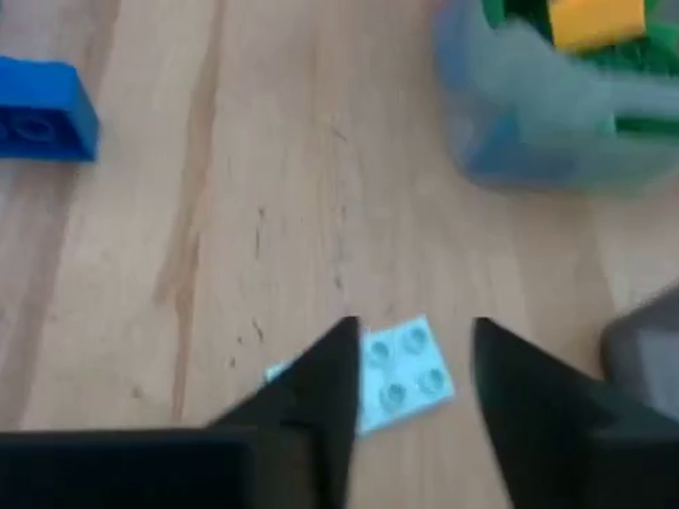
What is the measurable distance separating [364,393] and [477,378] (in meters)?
0.076

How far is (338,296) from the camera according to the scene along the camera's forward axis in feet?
0.595

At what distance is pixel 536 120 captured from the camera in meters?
0.170

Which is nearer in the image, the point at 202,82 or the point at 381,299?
the point at 381,299

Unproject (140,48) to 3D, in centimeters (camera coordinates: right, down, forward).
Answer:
(-8.9, -9.3, 21.3)

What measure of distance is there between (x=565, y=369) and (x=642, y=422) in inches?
0.70

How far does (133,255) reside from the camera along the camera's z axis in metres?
0.174

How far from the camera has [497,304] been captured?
19.3 cm

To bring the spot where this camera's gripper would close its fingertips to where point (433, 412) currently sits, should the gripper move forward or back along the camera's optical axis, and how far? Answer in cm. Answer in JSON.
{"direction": "forward", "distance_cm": 6.0}

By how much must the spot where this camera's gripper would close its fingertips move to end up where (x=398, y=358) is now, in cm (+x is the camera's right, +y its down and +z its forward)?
(0.4, 2.0, 6.5)

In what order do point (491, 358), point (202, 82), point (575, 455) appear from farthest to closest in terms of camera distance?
point (202, 82) → point (491, 358) → point (575, 455)

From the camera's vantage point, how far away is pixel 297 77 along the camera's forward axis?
223 millimetres

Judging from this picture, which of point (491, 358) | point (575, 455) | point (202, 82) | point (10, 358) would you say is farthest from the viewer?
point (202, 82)

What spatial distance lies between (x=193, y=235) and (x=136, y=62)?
89 millimetres

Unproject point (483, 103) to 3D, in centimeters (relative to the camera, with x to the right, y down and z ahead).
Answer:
(6.0, -6.3, 18.7)

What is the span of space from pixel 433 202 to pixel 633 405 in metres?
0.153

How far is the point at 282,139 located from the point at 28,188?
0.098 m

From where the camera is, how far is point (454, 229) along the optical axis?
20.4 cm

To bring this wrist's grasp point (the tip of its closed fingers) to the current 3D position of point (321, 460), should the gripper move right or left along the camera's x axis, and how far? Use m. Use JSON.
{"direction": "left", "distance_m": 0.021}

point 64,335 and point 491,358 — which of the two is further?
point 64,335

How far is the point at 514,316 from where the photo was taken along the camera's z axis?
19.2 cm

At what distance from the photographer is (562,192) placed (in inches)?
8.80

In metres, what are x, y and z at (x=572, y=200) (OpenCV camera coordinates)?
(0.119, -0.028, 0.224)

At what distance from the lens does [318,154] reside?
0.679 ft

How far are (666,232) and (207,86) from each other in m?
0.241

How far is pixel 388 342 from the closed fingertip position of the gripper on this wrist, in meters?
0.069

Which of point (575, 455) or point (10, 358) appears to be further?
point (10, 358)
